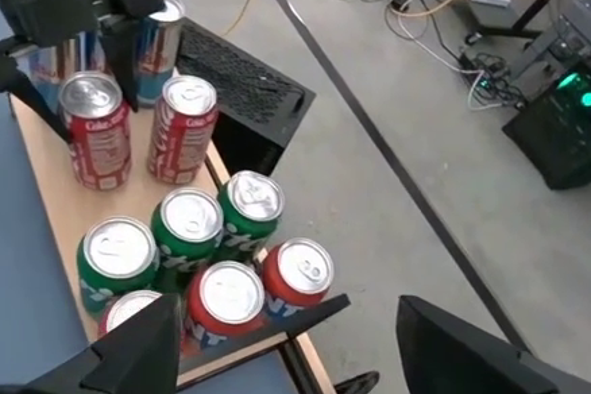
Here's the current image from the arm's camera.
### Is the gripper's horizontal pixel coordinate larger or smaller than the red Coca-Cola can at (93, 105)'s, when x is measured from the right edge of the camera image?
smaller

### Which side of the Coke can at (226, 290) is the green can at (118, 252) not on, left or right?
right

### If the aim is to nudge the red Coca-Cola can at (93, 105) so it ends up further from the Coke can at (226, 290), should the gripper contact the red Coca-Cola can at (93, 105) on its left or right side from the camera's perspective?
right

